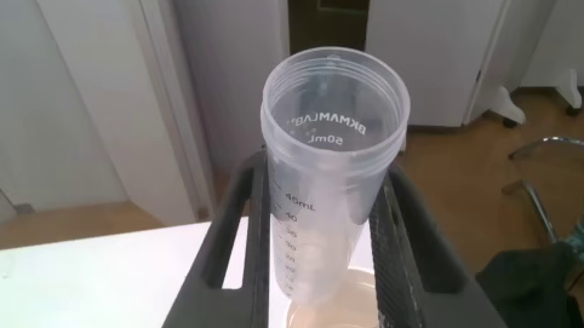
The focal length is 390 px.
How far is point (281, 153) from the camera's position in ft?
0.324

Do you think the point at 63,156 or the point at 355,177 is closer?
the point at 355,177

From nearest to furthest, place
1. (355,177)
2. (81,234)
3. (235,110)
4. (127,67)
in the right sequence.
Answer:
(355,177)
(127,67)
(235,110)
(81,234)

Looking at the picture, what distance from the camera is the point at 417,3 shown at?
47.73 inches

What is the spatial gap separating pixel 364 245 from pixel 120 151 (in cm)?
99.8

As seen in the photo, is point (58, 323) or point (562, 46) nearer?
point (58, 323)

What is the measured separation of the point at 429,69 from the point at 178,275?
1.238m

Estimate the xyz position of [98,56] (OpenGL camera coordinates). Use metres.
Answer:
(-0.438, 0.244, -0.892)

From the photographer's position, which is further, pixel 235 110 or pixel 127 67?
pixel 235 110

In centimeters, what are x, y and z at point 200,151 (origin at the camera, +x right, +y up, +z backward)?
(-23.8, 3.1, -102.3)

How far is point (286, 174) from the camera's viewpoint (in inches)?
4.09

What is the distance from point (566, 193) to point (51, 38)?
158.7cm

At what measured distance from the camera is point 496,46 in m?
1.290

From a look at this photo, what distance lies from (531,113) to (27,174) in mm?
1865

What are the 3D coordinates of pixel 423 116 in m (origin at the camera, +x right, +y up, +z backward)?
(0.489, 0.174, -1.483)

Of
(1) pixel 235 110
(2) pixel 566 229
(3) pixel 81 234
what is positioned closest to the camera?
(1) pixel 235 110

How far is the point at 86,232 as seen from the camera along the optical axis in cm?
128.9

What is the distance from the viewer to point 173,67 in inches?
32.30

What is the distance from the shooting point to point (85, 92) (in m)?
1.060

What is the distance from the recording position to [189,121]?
933 millimetres

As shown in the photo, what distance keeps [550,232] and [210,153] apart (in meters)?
0.988

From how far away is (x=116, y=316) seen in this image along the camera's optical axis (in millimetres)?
309

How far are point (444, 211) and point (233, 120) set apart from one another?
72.7 cm
